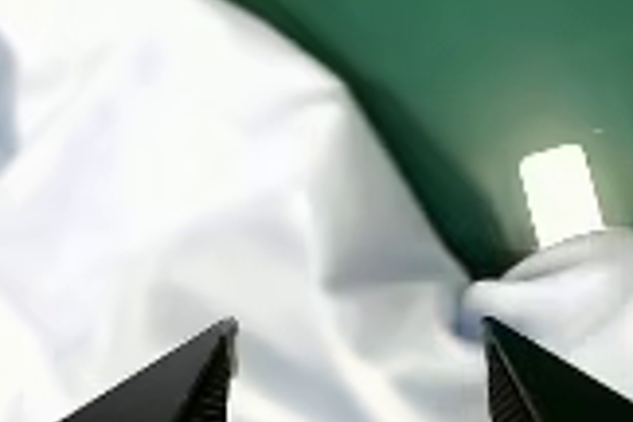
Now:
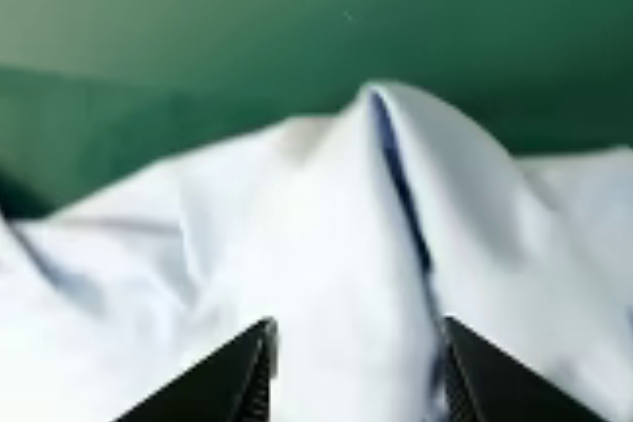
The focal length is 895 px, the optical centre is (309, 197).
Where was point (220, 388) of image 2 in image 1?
on the gripper
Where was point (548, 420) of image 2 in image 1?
on the gripper
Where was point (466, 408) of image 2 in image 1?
on the gripper
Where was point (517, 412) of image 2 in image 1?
on the gripper
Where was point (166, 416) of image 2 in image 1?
on the gripper
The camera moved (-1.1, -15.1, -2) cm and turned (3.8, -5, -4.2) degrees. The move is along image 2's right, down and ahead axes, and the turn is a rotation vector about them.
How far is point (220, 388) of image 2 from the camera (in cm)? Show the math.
In image 1: it moves with the camera, so can't triangulate
Estimated depth ≈ 13.4 cm
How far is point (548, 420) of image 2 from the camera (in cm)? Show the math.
In image 1: it moves with the camera, so can't triangulate
Estimated depth ≈ 12.0 cm
